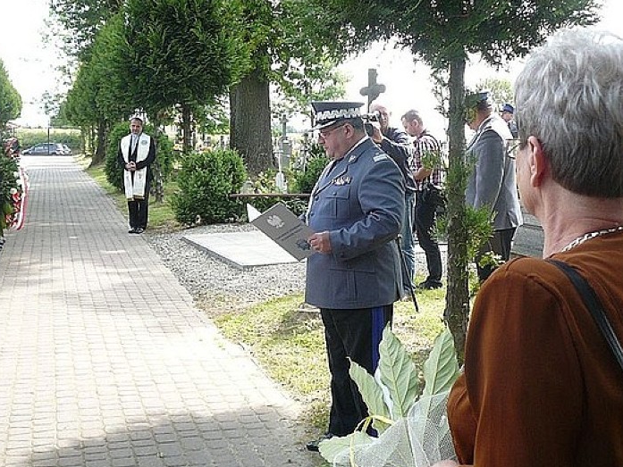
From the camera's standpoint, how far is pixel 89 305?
993 cm

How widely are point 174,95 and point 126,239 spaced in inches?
137

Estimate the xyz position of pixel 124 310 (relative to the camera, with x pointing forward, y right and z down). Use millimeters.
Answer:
(9703, -2064, 849)

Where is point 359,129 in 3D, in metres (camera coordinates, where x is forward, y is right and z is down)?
(4.98, 0.28, -0.60)

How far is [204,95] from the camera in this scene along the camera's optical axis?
59.2ft

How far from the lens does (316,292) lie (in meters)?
4.98

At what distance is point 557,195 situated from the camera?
1.67 meters

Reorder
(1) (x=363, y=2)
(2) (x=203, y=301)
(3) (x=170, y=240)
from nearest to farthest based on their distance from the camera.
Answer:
(1) (x=363, y=2) < (2) (x=203, y=301) < (3) (x=170, y=240)

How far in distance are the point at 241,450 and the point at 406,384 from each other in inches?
136

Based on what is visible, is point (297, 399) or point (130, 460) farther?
point (297, 399)

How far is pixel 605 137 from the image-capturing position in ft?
5.24

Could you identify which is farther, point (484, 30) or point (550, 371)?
point (484, 30)

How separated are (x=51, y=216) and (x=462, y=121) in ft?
53.4

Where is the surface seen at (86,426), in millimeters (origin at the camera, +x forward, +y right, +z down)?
(5924, -1514, 1298)

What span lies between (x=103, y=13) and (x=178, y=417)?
1036 inches

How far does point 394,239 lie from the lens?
5.02m

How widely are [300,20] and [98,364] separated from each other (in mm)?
3386

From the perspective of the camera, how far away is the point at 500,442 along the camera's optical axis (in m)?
1.50

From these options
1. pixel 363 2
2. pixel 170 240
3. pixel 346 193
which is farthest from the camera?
pixel 170 240

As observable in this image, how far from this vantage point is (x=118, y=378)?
23.2 ft

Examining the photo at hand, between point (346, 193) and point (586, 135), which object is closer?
point (586, 135)

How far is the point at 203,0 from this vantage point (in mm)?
17410

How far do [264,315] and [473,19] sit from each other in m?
4.34
